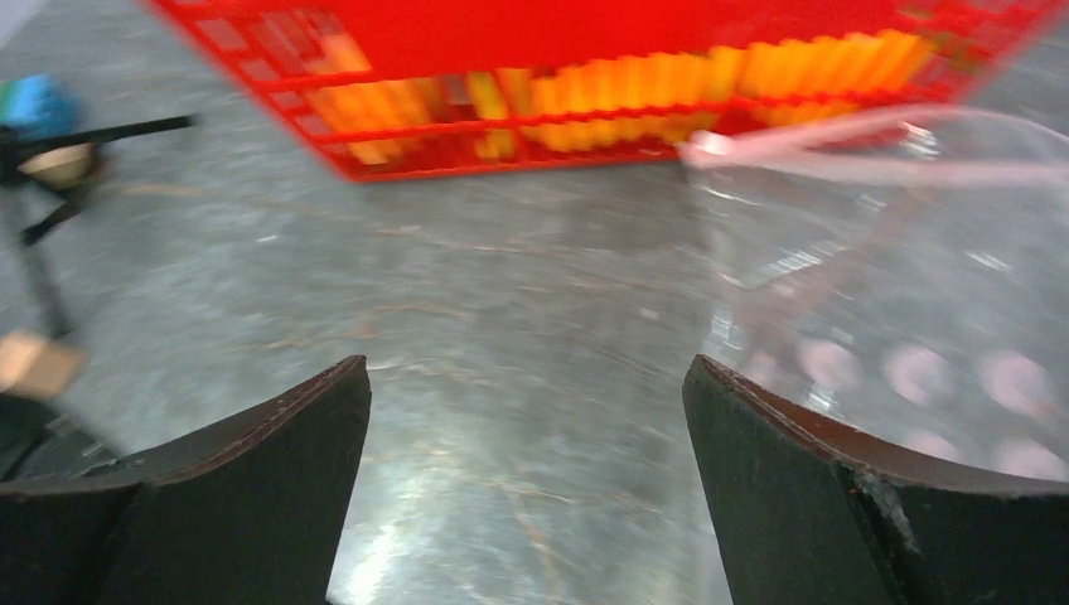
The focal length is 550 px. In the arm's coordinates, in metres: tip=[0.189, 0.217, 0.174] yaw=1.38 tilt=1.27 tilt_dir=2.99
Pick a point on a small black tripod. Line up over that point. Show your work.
Small black tripod: pixel (34, 230)
Going straight down, the gripper lands at: (563, 445)
Offset right in the picture ~ -0.376 m
Offset up in the picture ~ 0.152 m
Picture right, in the arm's axes = (cos(yaw), sin(yaw)) = (cos(1.38), sin(1.38)) = (0.190, 0.982)
Picture up, in the arm's axes = (-sin(yaw), cos(yaw)) = (-0.982, 0.190)
Move = offset right * picture right + offset up * picture up = -0.376 * (0.190, 0.982) + 0.152 * (-0.982, 0.190) = (-0.221, -0.340) m
Goal = tip + move = (0.189, 0.217) + (-0.221, -0.340) = (-0.032, -0.123) m
Distance to move = sqrt((-0.221)**2 + (-0.340)**2) = 0.406 m
Already lined up (within 0.02 m)? 0.406 >= 0.02, so no
